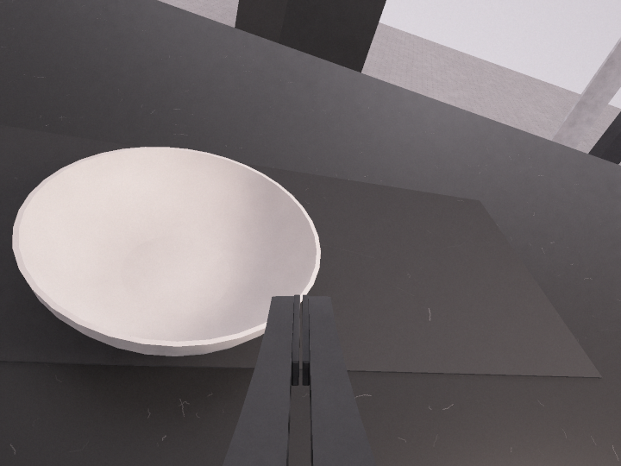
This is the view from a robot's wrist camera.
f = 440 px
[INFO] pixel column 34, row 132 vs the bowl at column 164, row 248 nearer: bowl at column 164, row 248
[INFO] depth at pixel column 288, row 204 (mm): 351
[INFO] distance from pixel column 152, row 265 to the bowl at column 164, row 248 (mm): 19
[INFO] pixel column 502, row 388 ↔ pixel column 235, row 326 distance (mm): 204
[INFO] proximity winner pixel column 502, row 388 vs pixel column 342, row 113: pixel column 502, row 388
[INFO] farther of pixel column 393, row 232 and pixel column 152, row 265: pixel column 393, row 232
